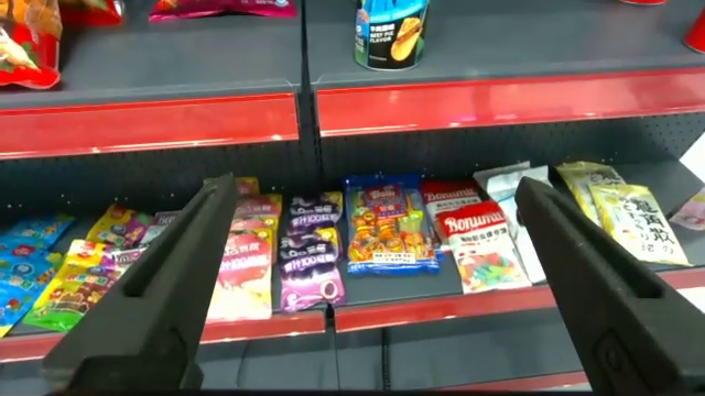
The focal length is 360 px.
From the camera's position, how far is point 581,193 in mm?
770

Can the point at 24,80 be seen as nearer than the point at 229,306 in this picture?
Yes

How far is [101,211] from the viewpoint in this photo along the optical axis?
2.487 ft

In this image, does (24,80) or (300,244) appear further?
(300,244)

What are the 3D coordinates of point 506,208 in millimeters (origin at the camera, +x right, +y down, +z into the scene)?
(292, 2, 701)

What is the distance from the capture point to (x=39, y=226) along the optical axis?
71.5cm

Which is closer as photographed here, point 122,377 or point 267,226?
point 122,377

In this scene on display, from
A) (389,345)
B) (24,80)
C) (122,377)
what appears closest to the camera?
(122,377)

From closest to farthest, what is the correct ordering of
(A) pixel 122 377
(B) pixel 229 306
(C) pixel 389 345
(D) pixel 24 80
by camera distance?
(A) pixel 122 377, (D) pixel 24 80, (B) pixel 229 306, (C) pixel 389 345

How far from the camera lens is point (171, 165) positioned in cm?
70.8

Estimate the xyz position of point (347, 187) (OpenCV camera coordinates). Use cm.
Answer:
(-2.0, -4.1, 74.7)

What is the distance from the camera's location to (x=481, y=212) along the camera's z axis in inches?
27.15

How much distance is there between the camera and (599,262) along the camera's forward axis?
3.52 inches

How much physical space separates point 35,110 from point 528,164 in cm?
83.7

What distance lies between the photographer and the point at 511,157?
81.5 centimetres

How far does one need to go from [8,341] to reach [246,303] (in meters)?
0.38

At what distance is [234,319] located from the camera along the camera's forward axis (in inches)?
23.30

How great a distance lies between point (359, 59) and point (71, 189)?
28.10 inches

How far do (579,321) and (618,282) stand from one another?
0.055 feet

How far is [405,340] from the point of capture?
0.98m

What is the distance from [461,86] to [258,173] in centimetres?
53.3

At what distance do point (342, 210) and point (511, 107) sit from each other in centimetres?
45.1

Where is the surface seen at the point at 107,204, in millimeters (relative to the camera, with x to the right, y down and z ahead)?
(-539, -8, 759)
